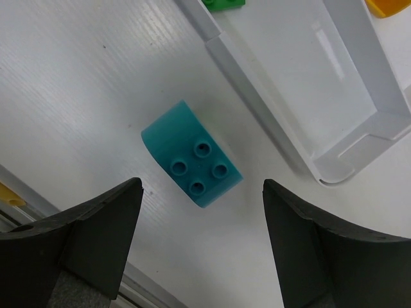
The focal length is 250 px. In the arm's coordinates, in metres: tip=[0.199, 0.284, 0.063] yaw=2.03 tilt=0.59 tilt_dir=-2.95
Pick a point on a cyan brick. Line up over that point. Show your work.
Cyan brick: at (192, 163)
Where the gripper would land: (201, 184)
Gap right in the picture ≈ -0.005 m
Gap up in the picture ≈ 0.016 m
Picture right, in the arm's axes = (cos(yaw), sin(yaw)) = (cos(2.03), sin(2.03)) = (-0.443, 0.896)
Picture up, in the arm's axes = (-sin(yaw), cos(yaw)) = (-0.896, -0.443)
Move = gap right · picture right + gap up · picture up = -0.005 · (-0.443, 0.896) + 0.016 · (-0.896, -0.443) = (-0.012, -0.012) m
Target = tip + move = (0.199, 0.284) + (-0.012, -0.012) = (0.187, 0.272) m
Distance to move = √((-0.012)² + (-0.012)²) = 0.017 m
Lined up to begin with (within 0.02 m)? 0.017 < 0.02, so yes
